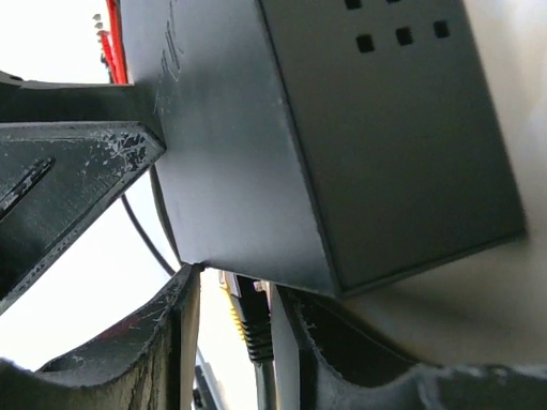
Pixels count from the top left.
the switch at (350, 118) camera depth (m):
0.050
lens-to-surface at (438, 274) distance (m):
0.073
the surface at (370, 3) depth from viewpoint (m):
0.052
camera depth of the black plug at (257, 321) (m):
0.140
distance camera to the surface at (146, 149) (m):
0.146
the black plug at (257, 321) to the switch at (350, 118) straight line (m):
0.101
